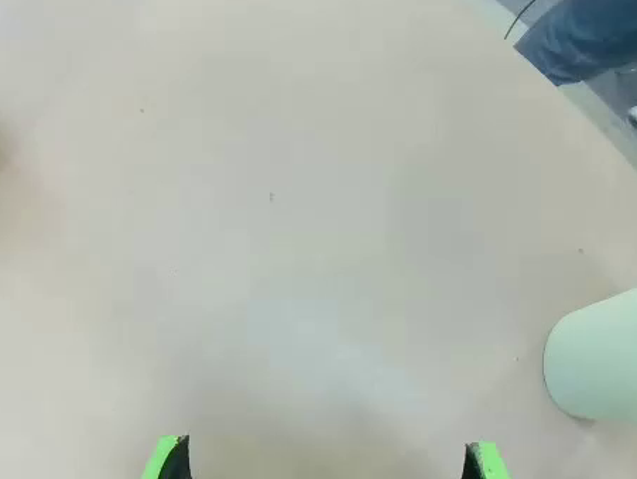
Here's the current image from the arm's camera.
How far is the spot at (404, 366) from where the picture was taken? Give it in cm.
26.3 cm

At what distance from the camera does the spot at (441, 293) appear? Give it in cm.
27.7 cm

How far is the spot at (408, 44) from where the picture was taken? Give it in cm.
32.0 cm

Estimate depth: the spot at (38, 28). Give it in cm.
28.0 cm

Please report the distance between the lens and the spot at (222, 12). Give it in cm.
30.3 cm

